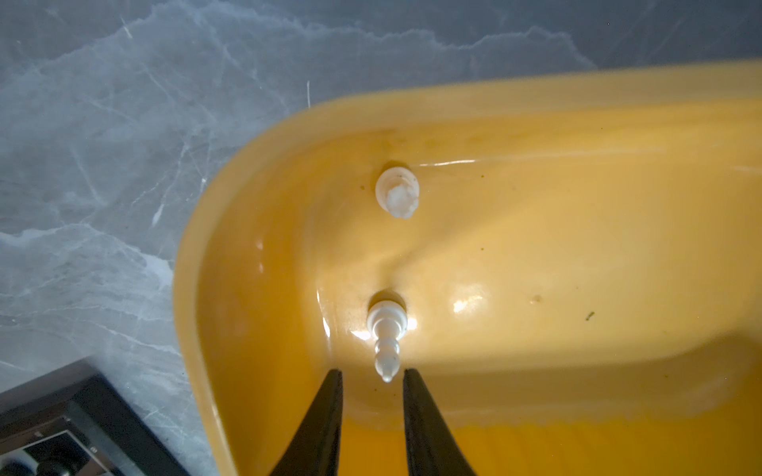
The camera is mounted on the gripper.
From the wrist camera view, how far is the yellow tray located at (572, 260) from the fingertips in meters? Answer in a sentence.
The gap is 0.104 metres.
